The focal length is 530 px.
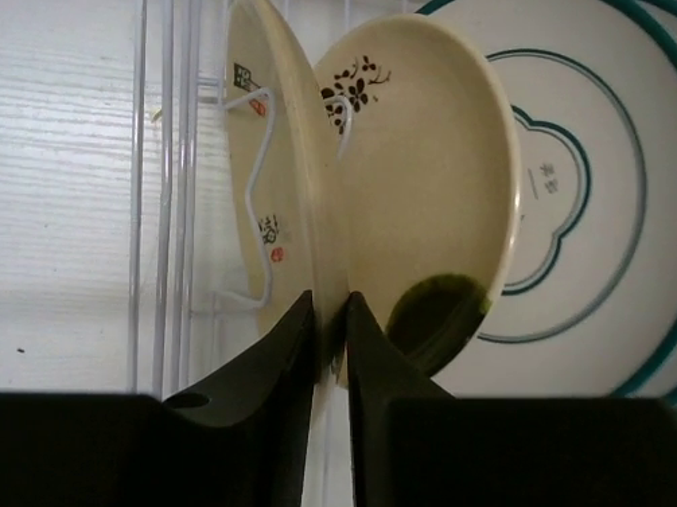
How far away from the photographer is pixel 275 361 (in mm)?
94

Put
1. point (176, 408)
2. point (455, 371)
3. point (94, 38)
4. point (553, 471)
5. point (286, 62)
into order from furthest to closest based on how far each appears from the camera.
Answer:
point (94, 38) > point (455, 371) > point (286, 62) > point (176, 408) > point (553, 471)

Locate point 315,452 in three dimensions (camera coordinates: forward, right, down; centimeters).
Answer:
(30.0, -1.3, 11.3)

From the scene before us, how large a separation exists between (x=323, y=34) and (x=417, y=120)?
0.354ft

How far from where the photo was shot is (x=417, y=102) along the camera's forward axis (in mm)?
208

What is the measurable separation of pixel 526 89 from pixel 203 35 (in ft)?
0.54

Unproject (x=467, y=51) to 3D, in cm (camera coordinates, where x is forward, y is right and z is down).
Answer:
(17.1, 4.3, -6.7)

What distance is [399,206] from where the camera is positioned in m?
0.21

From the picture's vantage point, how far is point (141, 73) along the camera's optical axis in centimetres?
26.2

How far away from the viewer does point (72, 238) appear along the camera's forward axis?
260 millimetres

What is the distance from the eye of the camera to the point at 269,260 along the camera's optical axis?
18.1 cm

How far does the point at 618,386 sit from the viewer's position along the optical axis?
6.57 inches

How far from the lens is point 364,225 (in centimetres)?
22.8

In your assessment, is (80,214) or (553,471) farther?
(80,214)

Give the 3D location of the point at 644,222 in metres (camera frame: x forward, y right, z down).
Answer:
(0.168, 0.100, -0.010)

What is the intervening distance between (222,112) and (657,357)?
22.1cm

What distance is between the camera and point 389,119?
0.22 m

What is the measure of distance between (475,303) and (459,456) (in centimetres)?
14.2

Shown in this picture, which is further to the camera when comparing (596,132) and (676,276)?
(596,132)

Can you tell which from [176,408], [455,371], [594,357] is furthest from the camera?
[455,371]

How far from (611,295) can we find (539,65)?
90 millimetres

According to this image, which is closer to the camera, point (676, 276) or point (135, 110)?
point (676, 276)

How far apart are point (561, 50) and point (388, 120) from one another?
0.07m
